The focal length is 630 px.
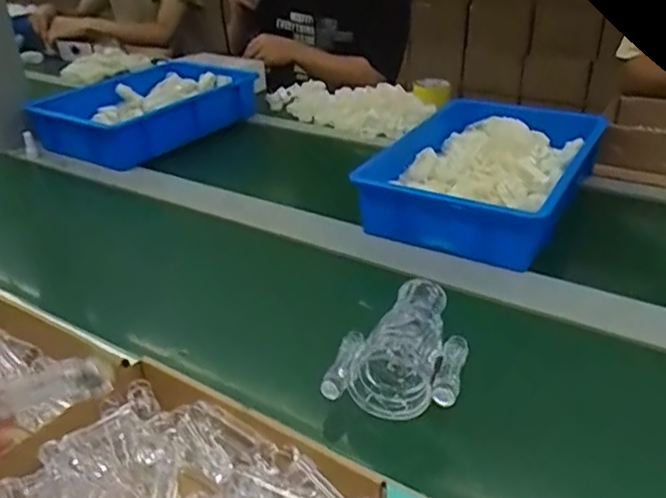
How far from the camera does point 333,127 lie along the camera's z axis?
1345 millimetres

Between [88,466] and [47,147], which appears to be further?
[47,147]

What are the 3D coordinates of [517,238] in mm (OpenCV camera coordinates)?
(237, -14, 808)

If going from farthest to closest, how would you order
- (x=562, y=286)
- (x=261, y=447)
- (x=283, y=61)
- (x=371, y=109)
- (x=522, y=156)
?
(x=283, y=61) > (x=371, y=109) > (x=522, y=156) > (x=562, y=286) > (x=261, y=447)

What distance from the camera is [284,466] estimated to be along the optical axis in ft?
1.62

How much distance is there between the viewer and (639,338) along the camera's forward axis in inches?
27.90

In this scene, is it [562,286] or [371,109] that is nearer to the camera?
[562,286]

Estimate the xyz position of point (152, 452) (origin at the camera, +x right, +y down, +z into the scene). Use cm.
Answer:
(-14.8, 16.7, 51.7)

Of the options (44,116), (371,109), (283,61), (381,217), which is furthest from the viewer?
(283,61)

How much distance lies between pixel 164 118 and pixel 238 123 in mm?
213

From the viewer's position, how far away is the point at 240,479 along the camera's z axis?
492mm

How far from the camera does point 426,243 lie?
2.781 feet

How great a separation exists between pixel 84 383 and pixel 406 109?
110.4cm

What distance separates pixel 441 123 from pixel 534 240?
0.37 m

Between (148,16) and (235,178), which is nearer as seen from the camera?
(235,178)

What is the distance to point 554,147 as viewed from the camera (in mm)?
1048

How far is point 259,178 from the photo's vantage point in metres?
1.58

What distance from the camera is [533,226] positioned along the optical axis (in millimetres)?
801

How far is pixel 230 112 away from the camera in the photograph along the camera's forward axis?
1385 mm

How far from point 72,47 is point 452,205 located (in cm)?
171.3

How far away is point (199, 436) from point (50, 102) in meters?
1.19

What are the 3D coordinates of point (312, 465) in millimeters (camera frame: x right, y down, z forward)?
(-16, 168, 491)

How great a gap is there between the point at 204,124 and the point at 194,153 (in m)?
0.08
